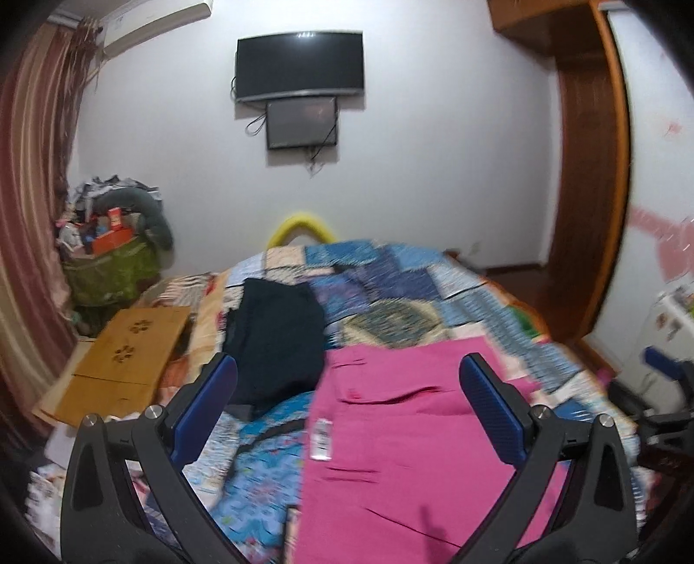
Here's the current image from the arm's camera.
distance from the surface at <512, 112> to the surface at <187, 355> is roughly 2.41 m
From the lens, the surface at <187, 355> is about 0.63 m away.
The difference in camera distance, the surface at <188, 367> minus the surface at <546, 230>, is -1.36 m.
